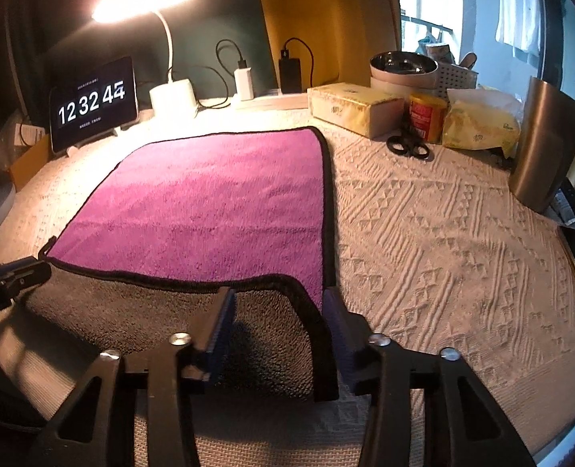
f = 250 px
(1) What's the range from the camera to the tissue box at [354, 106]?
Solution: 0.286 m
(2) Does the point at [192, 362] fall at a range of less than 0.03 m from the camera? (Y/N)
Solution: N
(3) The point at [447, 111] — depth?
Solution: 0.262 m
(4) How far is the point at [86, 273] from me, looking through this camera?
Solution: 0.156 m
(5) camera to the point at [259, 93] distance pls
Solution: 0.413 m
